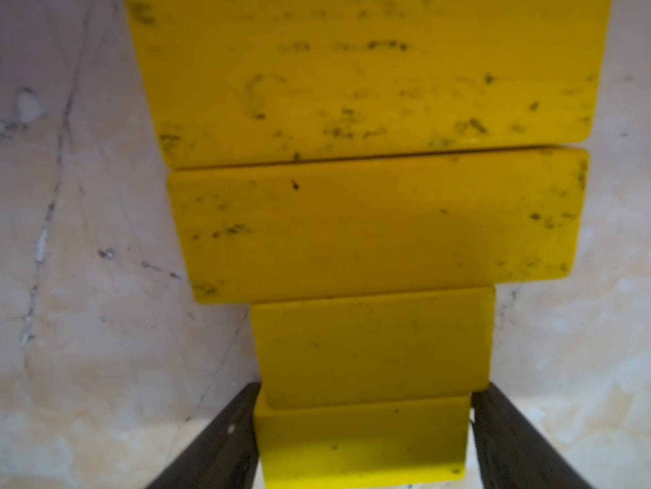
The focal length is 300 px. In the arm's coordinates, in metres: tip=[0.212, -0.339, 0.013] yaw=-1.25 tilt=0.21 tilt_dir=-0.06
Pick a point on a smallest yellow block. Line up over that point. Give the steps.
Smallest yellow block: at (363, 443)
Spot straight below the gripper: (367, 401)
Error right in the picture ≈ -0.002 m
Error up in the picture ≈ -0.003 m
Picture right, in the arm's axes = (cos(yaw), sin(yaw)) = (cos(-1.25), sin(-1.25)) = (0.315, -0.949)
Picture up, in the arm's axes = (-sin(yaw), cos(yaw)) = (0.949, 0.315)
Move = error right × picture right + error up × picture up = -0.002 × (0.315, -0.949) + (-0.003) × (0.949, 0.315) = (-0.003, 0.001) m
Goal = tip + move = (0.212, -0.339) + (-0.003, 0.001) = (0.209, -0.338) m
Distance to move = √((-0.003)² + 0.001²) = 0.003 m
Already lined up (within 0.02 m)? 0.003 < 0.02, so yes
